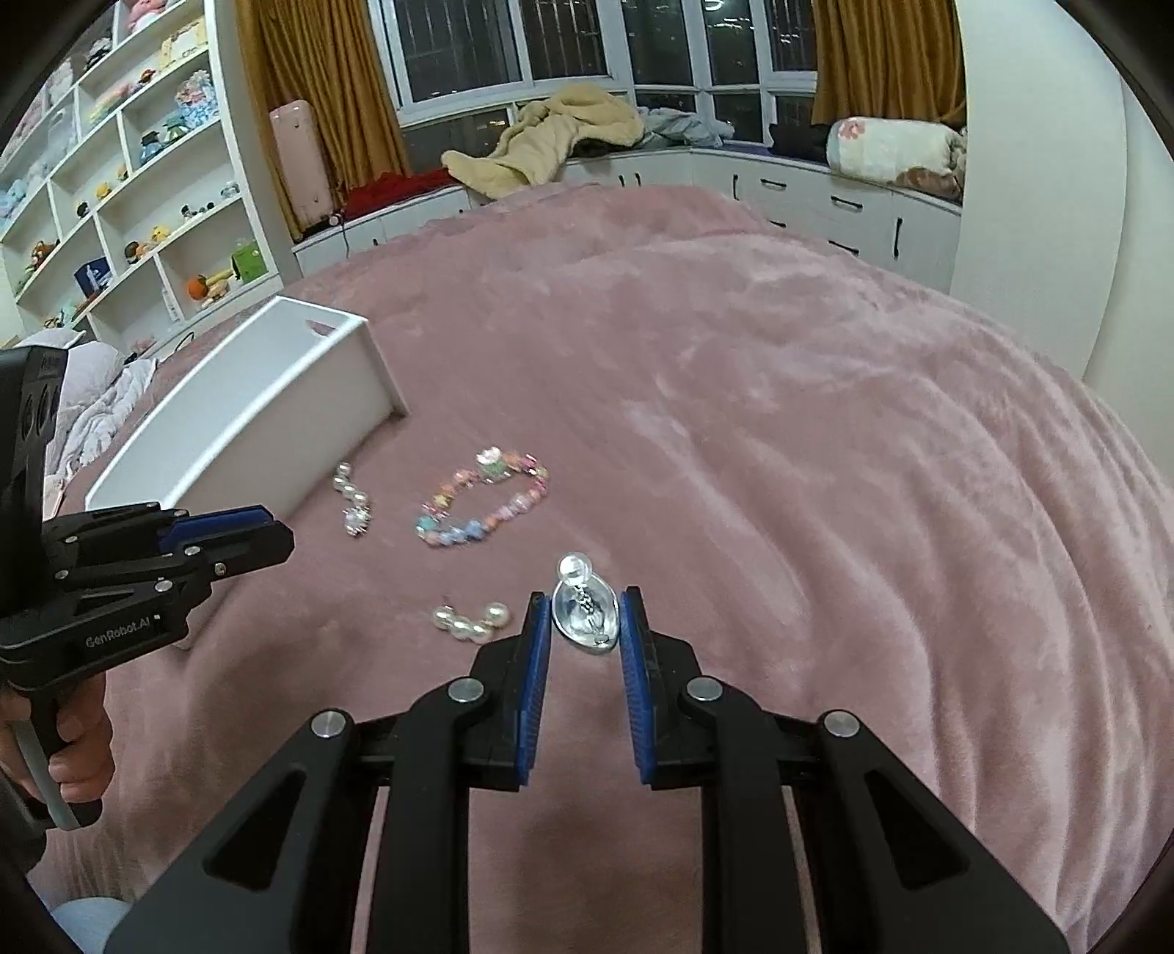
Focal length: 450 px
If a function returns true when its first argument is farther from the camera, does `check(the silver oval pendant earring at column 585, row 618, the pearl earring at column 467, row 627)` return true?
no

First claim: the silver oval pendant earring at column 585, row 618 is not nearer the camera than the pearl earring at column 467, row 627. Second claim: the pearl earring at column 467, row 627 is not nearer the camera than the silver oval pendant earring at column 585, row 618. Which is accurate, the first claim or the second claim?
the second claim

